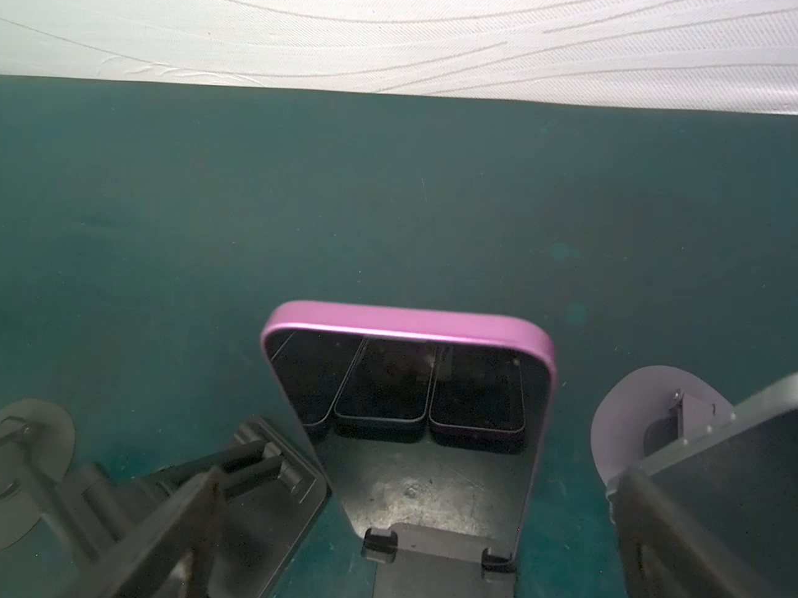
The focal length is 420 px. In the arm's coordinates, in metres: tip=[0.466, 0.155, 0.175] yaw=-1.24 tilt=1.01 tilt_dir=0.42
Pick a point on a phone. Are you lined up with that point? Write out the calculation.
Phone: pixel (382, 403)
Spot straight below the gripper: (438, 506)
Offset right in the picture ≈ -0.009 m
Offset up in the picture ≈ 0.021 m
Picture right, in the arm's axes = (cos(yaw), sin(yaw)) = (cos(-1.24), sin(-1.24)) = (0.325, -0.946)
Picture up, in the arm's axes = (-sin(yaw), cos(yaw)) = (0.946, 0.325)
Move = offset right · picture right + offset up · picture up = -0.009 · (0.325, -0.946) + 0.021 · (0.946, 0.325) = (0.017, 0.015) m
Target = tip + move = (0.466, 0.155) + (0.017, 0.015) = (0.483, 0.170) m
Length of the move = √(0.017² + 0.015²) = 0.023 m
Lined up (within 0.02 m)? 0.023 ≥ 0.02, so no
